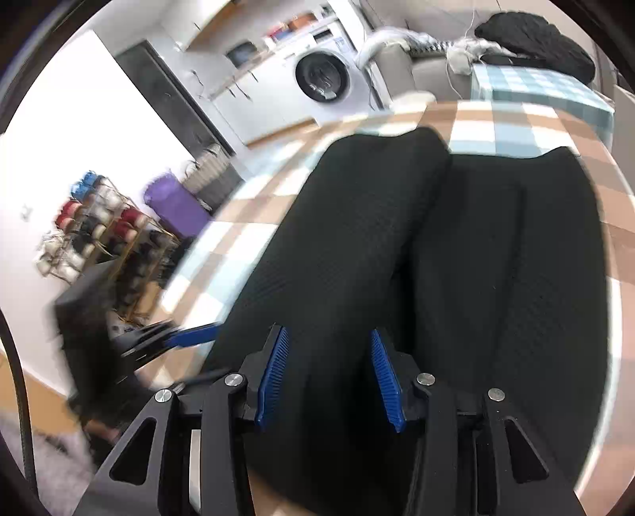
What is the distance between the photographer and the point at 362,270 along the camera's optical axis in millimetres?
161

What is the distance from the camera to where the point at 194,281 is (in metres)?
0.360

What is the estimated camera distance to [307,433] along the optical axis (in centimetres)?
12.0

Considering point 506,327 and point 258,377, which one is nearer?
point 258,377

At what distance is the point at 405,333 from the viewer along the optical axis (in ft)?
0.508

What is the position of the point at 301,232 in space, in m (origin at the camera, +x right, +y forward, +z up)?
(-0.021, 0.215, 0.037)

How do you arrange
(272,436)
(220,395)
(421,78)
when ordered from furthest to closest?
(421,78) → (272,436) → (220,395)

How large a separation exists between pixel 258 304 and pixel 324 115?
233.0 centimetres

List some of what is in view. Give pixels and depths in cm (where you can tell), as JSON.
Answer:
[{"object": "garment", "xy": [436, 258], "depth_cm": 17.3}, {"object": "purple bag", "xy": [174, 202], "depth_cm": 140.4}, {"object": "shoe rack", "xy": [99, 237]}]

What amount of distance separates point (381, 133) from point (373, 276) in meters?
0.349

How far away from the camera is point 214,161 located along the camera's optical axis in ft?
4.562

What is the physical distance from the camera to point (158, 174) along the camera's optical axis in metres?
1.558

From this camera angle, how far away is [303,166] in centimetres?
42.3

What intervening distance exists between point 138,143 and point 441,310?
91.47 inches

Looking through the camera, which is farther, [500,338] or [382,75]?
[382,75]

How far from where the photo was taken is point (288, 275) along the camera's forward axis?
192 millimetres

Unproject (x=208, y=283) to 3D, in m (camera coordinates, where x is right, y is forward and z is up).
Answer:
(-0.176, 0.334, -0.015)

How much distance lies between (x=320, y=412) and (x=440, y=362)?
0.080m
